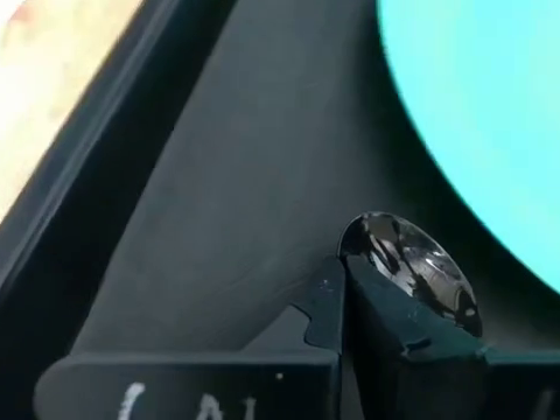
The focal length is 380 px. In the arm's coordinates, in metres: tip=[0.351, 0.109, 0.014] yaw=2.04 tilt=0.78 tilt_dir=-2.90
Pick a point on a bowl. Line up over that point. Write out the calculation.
Bowl: at (410, 267)
Where the gripper would land: (329, 289)
Gap right in the picture: about 0.026 m
Gap up in the picture: about 0.007 m
Picture right, in the arm's axes = (cos(yaw), sin(yaw)) = (cos(2.04), sin(2.04)) = (-0.452, 0.892)
Picture up, in the arm's axes = (-sin(yaw), cos(yaw)) = (-0.892, -0.452)
Move = gap right * picture right + gap up * picture up = 0.026 * (-0.452, 0.892) + 0.007 * (-0.892, -0.452) = (-0.018, 0.020) m
Target = tip + move = (0.351, 0.109) + (-0.018, 0.020) = (0.333, 0.129) m
Distance to move = sqrt((-0.018)^2 + 0.020^2) = 0.027 m
Lined up to begin with (within 0.02 m)? 0.027 >= 0.02, so no
